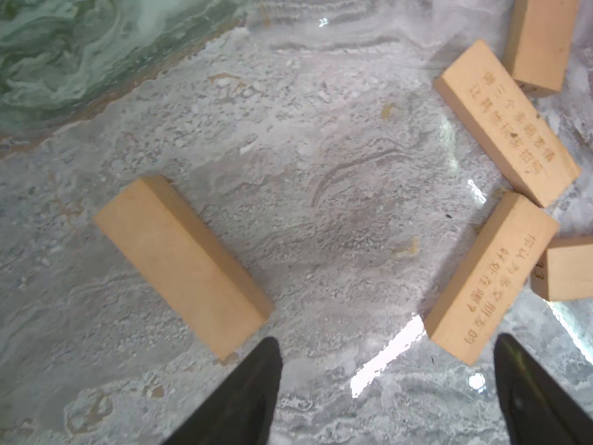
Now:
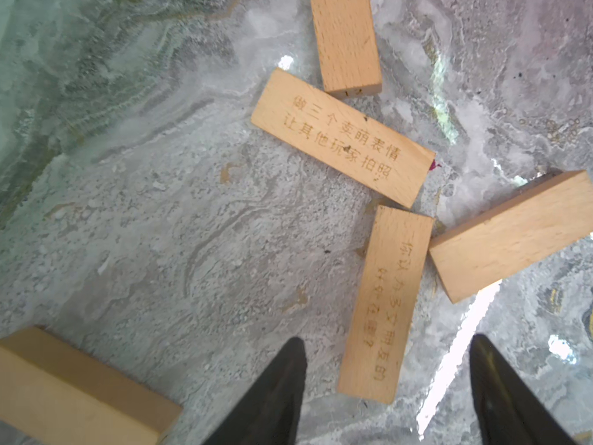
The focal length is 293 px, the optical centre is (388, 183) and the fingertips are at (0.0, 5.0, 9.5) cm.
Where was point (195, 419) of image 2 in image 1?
[281, 319]
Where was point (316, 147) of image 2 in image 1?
[489, 123]
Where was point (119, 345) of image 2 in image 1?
[235, 226]
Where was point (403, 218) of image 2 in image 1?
[536, 214]
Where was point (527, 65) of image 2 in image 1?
out of view
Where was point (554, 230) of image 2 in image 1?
out of view
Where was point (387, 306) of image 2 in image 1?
[497, 283]
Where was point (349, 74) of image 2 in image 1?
[536, 72]
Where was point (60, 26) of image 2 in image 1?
out of view
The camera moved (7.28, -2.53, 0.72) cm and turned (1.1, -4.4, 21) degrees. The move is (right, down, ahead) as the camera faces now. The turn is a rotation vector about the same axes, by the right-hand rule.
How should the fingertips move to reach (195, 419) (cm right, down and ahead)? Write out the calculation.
Match in image 1: (281, 319)
Lens distortion: small
With the camera's turn undone = (281, 319) rotated by (-1.1, 4.4, -21) degrees = (360, 348)
Parallax in x = 360 - 195 = 165 px
Pixels from centre = 360 - 388 = -28 px
Depth = (focal length * move right - pixels from centre * move ahead) / parallax = (293 * 7.28 - (-28) * 0.72) / 165 = (2133.04 - (-20.16)) / 165 = 2153.2 / 165 = 13.0 cm
Right of the camera ≈ -8.6 cm
Down from the camera ≈ 9.9 cm
Offset = (right, down, depth) - fingertips = (-8.6, 9.9, 13.0) - (0.0, 5.0, 9.5) = (-8.6, 4.9, 3.5) cm
If I closed now, would that point be between the fingertips? no
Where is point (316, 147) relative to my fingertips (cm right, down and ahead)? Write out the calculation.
Match in image 1: (489, 123)
Lens distortion: small
With the camera's turn undone = (489, 123) rotated by (-1.1, 4.4, -21) degrees = (486, 90)
Parallax in x = 486 - 316 = 170 px
Pixels from centre = 486 - 388 = 98 px
Depth = (focal length * move right - pixels from centre * move ahead) / parallax = (293 * 7.28 - 98 * 0.72) / 170 = (2133.04 - 70.56) / 170 = 2062.48 / 170 = 12.1 cm
Right of the camera = (x - centre x) * depth / focal length = (316 - 388) * 12.1 / 293 = -3.0 cm
Down from the camera = (y - centre y) * depth / focal length = (147 - 183) * 12.1 / 293 = -1.5 cm
Offset = (right, down, depth) - fingertips = (-3.0, -1.5, 12.1) - (0.0, 5.0, 9.5) = (-3.0, -6.5, 2.6) cm
If I closed now, would that point be between the fingertips? no
